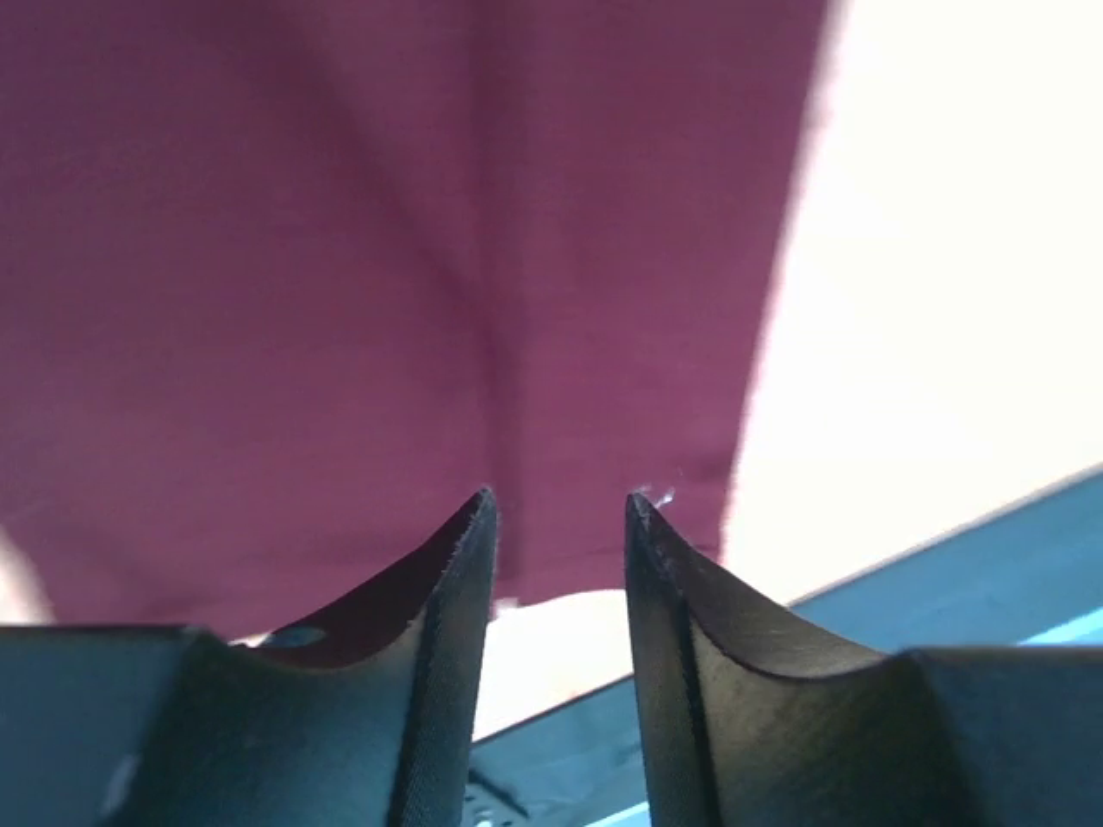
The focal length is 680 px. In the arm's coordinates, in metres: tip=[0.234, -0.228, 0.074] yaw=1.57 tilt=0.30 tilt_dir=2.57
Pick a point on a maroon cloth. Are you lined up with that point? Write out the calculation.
Maroon cloth: pixel (350, 262)
Where the gripper would land: (524, 368)
Error right in the picture ~ -0.044 m
Error up in the picture ~ 0.036 m
Picture right, in the arm's axes = (cos(yaw), sin(yaw)) = (cos(1.57), sin(1.57)) = (0.001, 1.000)
Picture up, in the arm's axes = (-sin(yaw), cos(yaw)) = (-1.000, 0.001)
Move = error right * picture right + error up * picture up = -0.044 * (0.001, 1.000) + 0.036 * (-1.000, 0.001) = (-0.036, -0.044) m
Goal = tip + move = (0.234, -0.228) + (-0.036, -0.044) = (0.198, -0.272) m
Distance to move = sqrt((-0.036)**2 + (-0.044)**2) = 0.057 m
Lined up (within 0.02 m)? 0.057 >= 0.02, so no
